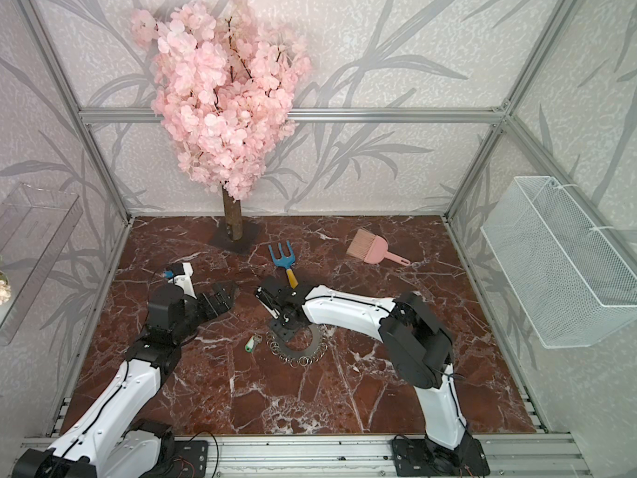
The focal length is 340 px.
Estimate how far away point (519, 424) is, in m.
0.801
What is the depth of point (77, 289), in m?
0.993
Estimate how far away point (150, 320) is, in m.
0.624
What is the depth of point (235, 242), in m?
1.161
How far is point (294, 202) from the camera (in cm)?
124.5
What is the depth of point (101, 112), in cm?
93.4
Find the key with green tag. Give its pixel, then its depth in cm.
(255, 339), 93.0 cm
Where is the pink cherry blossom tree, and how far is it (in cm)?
(224, 105), 76.1 cm
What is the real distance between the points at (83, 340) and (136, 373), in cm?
54.0
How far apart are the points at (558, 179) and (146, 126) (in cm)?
106.1
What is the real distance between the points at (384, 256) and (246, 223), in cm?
48.1
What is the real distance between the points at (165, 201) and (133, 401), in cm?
83.5
